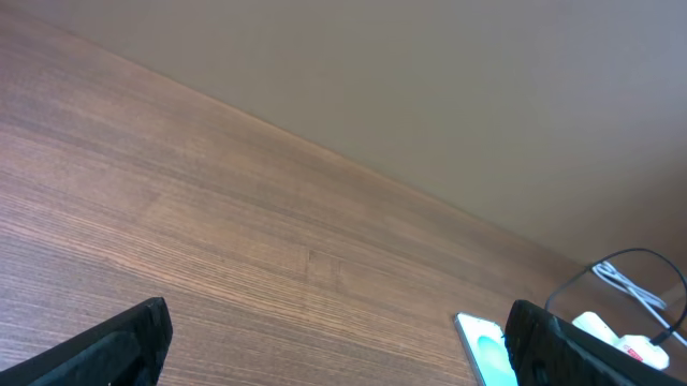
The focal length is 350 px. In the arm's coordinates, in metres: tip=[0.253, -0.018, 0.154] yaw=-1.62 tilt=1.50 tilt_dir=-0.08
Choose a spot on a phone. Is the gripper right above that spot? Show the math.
Phone: pixel (480, 332)
Where the gripper would land: below the image
Error right in the image ~ 0.262 m
Error up in the image ~ 0.199 m
Image right, in the arm's axes = (cos(yaw), sin(yaw)) = (cos(-1.62), sin(-1.62)) = (-0.049, -0.999)
Image up, in the arm's axes = (-sin(yaw), cos(yaw)) = (0.999, -0.049)
Move = error right * image right + error up * image up = 0.262 * (-0.049, -0.999) + 0.199 * (0.999, -0.049) = (0.186, -0.271) m
Goal = tip + move = (0.253, -0.018) + (0.186, -0.271) = (0.439, -0.289) m
Distance to move = sqrt(0.186**2 + (-0.271)**2) = 0.329 m
Lined up (within 0.02 m)? 0.329 >= 0.02, so no
